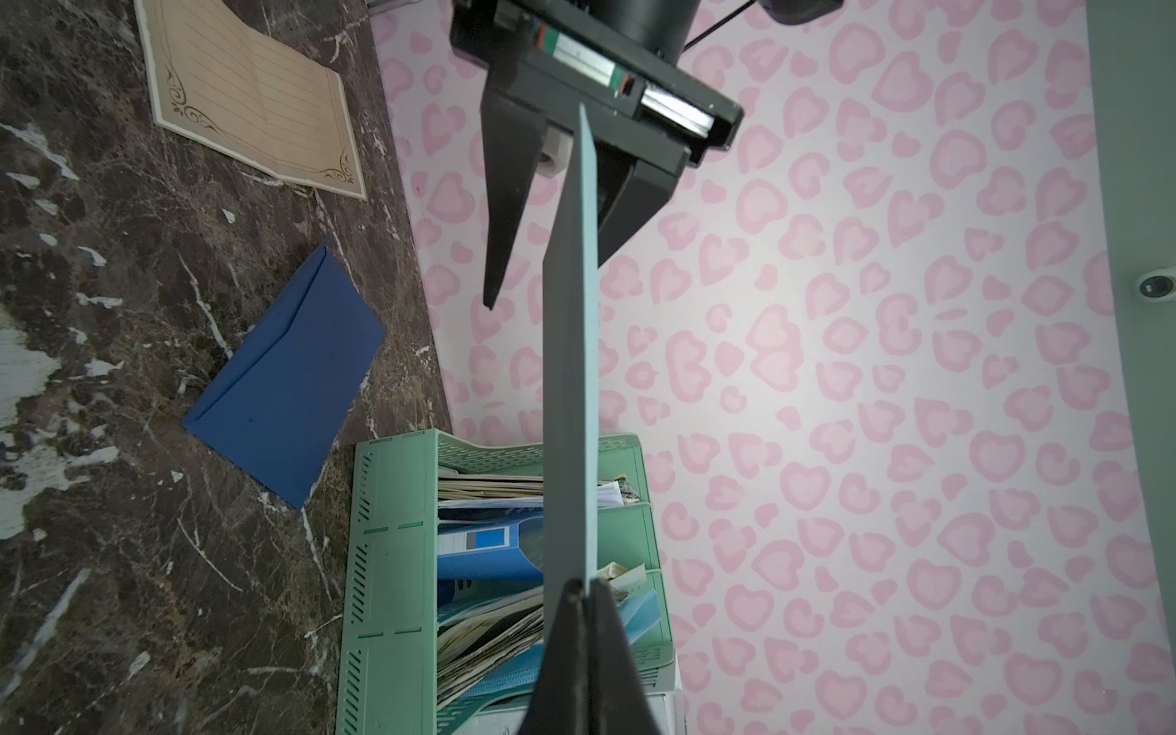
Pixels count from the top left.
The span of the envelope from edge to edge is 11 cm.
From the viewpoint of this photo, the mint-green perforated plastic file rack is 36 cm away.
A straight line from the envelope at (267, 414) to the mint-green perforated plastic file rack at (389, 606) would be 18 cm long.
